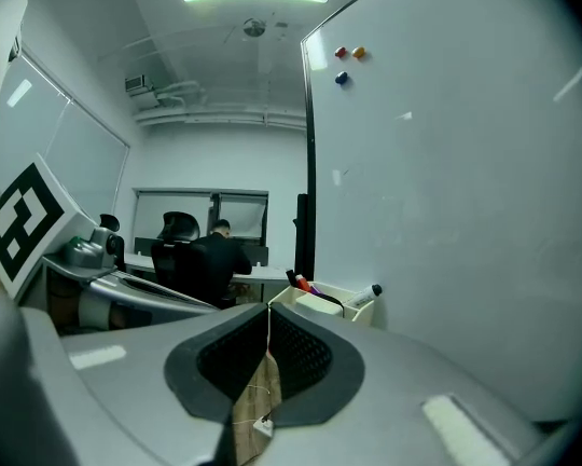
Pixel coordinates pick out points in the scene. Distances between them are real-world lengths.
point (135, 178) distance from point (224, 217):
1.62 meters
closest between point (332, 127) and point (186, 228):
point (332, 127)
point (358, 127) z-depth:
0.23 meters
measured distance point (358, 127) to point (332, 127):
0.06 meters
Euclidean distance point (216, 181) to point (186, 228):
1.40 meters
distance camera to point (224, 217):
2.27 meters
